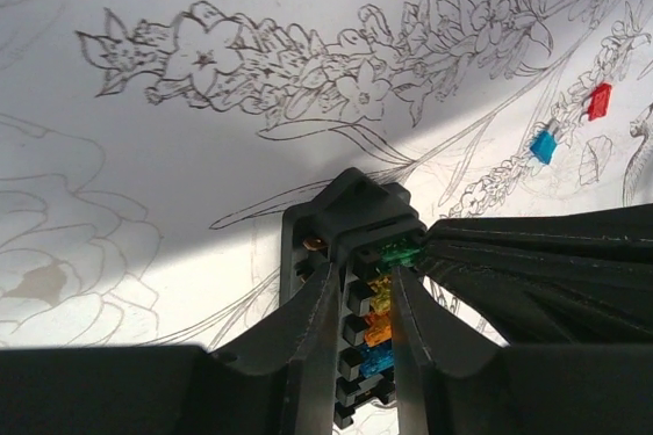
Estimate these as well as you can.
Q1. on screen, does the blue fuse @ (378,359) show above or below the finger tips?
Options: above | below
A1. below

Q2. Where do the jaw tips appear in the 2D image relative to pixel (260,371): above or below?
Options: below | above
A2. above

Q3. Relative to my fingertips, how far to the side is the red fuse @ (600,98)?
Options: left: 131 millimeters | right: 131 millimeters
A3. right: 131 millimeters

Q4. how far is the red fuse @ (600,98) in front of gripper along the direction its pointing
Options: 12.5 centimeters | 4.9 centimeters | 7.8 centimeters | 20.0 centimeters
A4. 12.5 centimeters

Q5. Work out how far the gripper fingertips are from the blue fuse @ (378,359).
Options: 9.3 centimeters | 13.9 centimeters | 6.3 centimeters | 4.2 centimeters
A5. 4.2 centimeters

